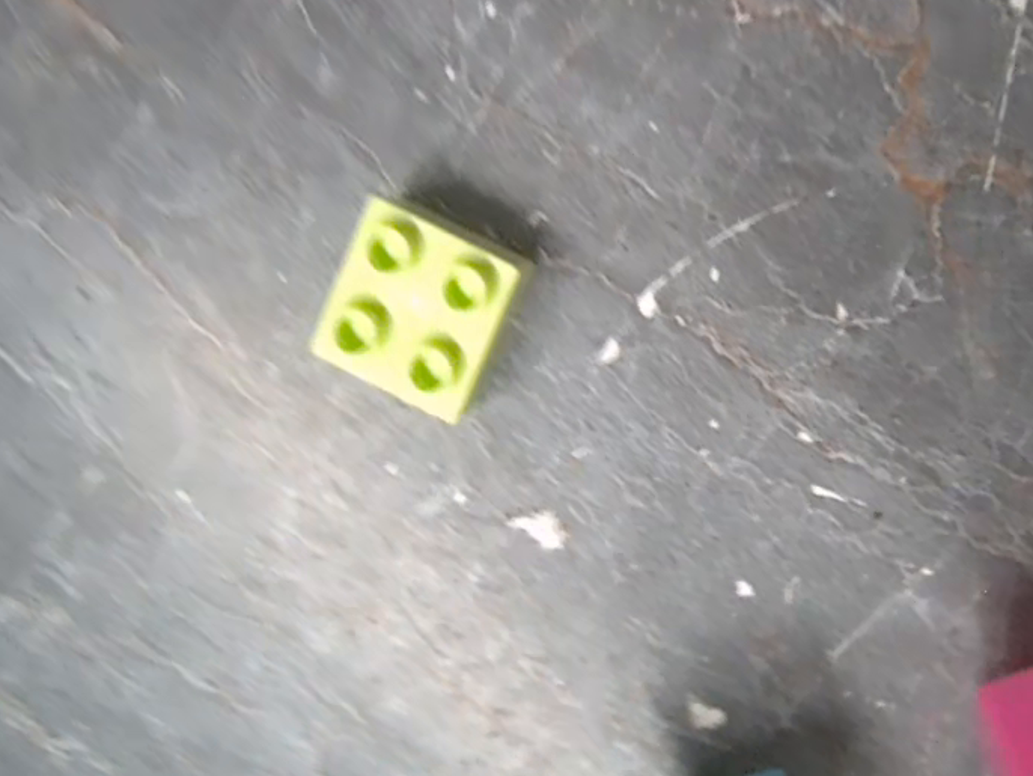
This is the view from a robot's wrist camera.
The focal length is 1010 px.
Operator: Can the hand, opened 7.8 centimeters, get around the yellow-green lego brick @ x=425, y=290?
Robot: Yes
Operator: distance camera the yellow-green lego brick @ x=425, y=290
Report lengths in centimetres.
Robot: The depth is 19.4 centimeters.
